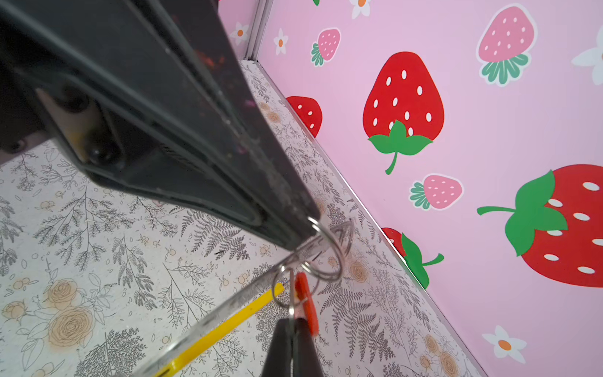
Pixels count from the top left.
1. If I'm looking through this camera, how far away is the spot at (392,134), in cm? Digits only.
54.0
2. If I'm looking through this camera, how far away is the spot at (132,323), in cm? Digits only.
29.0
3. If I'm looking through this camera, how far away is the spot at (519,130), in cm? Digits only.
39.5
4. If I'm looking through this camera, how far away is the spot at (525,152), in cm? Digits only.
39.5
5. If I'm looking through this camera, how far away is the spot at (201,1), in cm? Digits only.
6.1
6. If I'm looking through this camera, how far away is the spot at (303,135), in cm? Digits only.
65.7
